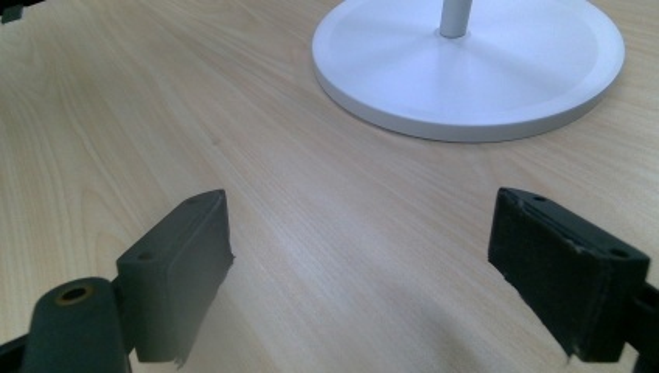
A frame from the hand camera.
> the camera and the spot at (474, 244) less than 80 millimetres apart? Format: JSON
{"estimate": false}
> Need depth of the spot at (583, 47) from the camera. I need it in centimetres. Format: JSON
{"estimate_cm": 21.9}
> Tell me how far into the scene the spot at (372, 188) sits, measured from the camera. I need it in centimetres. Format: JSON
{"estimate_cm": 17.9}
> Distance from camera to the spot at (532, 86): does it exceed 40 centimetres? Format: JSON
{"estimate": false}
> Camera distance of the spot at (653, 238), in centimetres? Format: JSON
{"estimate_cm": 14.5}
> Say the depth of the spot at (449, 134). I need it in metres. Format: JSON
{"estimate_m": 0.190}
